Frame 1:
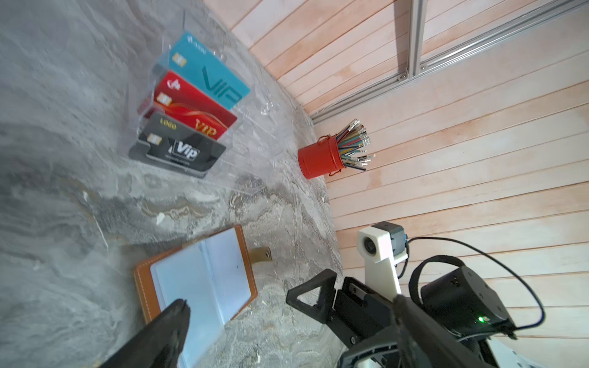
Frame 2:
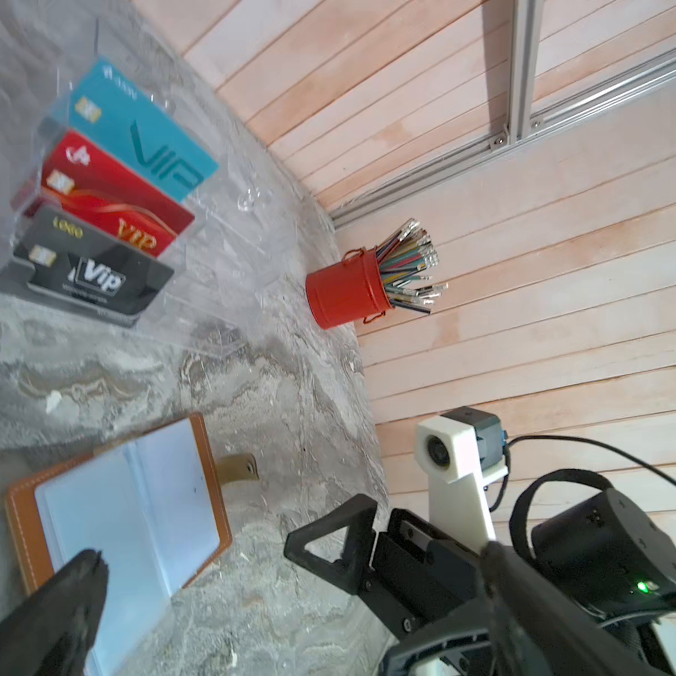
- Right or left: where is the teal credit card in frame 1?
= left
